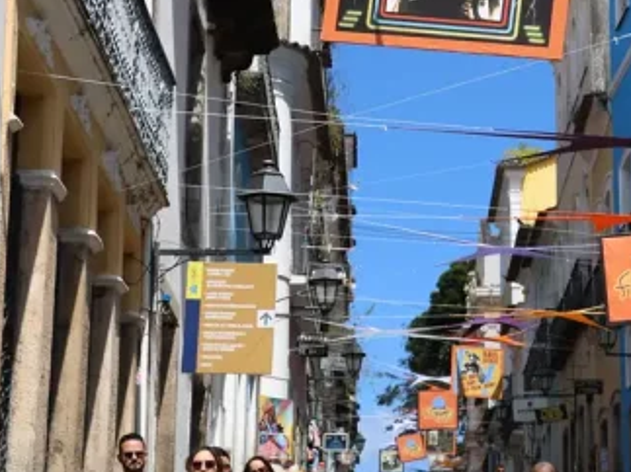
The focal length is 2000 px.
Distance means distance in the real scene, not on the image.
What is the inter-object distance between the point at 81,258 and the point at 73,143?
0.88 m

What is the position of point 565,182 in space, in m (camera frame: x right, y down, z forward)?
(6.19, -1.33, 49.26)

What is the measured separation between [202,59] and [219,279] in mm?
3677

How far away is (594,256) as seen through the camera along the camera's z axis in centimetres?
4002

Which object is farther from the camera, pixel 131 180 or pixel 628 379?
pixel 628 379

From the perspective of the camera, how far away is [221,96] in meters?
27.7

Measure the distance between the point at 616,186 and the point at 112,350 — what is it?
74.4 ft

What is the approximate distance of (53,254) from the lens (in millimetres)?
13654

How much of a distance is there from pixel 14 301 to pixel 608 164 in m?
28.1

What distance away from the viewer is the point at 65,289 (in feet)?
49.8

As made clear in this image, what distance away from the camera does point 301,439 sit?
178 ft

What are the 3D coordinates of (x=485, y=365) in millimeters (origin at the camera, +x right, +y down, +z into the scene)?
(4334, 3321, 50969)

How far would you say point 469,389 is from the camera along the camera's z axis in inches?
1974

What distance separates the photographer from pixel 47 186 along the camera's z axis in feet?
44.5

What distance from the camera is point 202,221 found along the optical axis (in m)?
24.7

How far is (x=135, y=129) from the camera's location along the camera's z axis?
16581 mm

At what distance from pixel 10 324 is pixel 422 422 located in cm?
3792

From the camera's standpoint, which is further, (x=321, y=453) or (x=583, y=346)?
(x=321, y=453)

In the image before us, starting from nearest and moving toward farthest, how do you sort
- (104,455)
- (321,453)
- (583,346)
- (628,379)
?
(104,455) < (628,379) < (583,346) < (321,453)

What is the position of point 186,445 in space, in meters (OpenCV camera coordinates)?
(-1.53, 2.51, 24.20)

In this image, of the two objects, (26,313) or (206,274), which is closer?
(26,313)

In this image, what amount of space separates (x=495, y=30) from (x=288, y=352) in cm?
3062

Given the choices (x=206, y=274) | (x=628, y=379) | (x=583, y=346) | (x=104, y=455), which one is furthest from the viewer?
(x=583, y=346)
